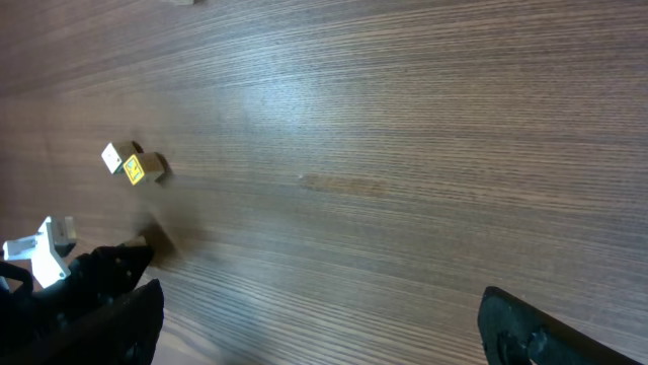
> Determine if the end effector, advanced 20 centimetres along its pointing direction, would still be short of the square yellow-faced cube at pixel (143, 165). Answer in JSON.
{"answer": true}
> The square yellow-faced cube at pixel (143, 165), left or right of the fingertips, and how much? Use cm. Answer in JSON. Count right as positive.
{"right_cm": -21.6}
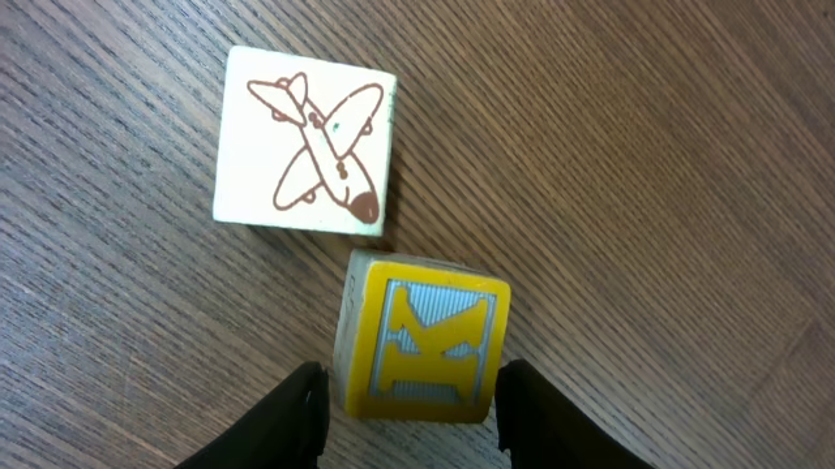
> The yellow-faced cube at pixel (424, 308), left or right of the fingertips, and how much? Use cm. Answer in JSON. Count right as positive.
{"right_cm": 0.2}
